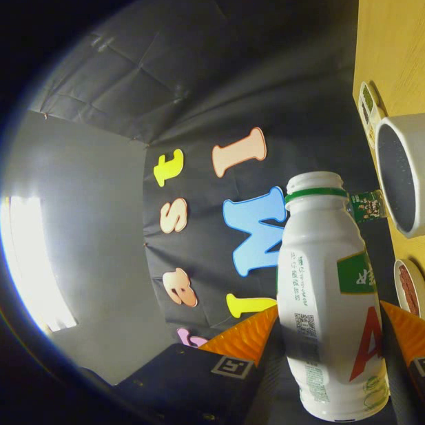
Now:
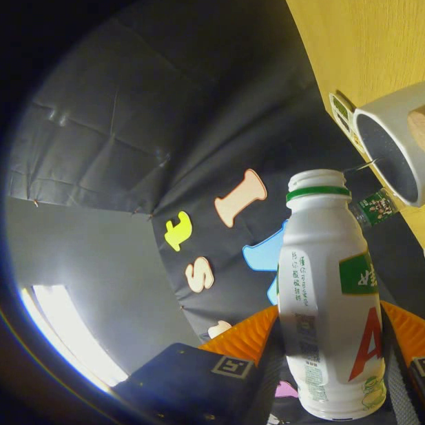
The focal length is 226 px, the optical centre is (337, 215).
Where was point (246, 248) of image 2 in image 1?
[227, 202]
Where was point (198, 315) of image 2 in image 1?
[158, 256]
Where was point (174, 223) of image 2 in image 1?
[167, 158]
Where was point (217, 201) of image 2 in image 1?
[215, 149]
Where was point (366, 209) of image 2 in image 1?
[355, 204]
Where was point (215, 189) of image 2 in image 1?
[218, 136]
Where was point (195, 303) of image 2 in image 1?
[160, 243]
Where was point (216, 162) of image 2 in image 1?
[229, 112]
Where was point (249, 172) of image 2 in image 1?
[255, 130]
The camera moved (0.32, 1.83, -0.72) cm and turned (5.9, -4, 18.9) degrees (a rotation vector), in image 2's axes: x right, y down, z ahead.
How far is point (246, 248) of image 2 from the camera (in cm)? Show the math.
Match in image 1: (227, 202)
Lens distortion: too large to triangulate
Depth ≈ 88.3 cm
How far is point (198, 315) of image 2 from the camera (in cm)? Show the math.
Match in image 1: (158, 256)
Lens distortion: too large to triangulate
Depth ≈ 92.1 cm
